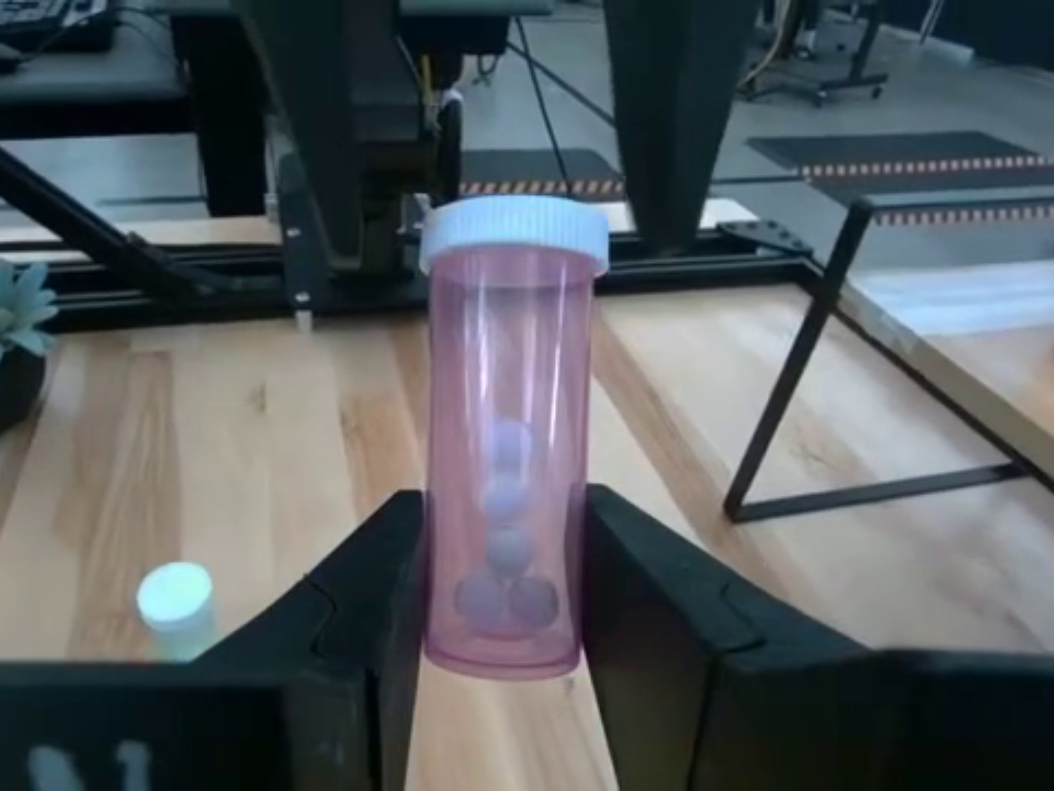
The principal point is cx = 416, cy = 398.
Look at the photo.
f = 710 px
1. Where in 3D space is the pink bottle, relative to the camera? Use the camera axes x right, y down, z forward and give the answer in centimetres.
(1.2, -2.0, 9.6)
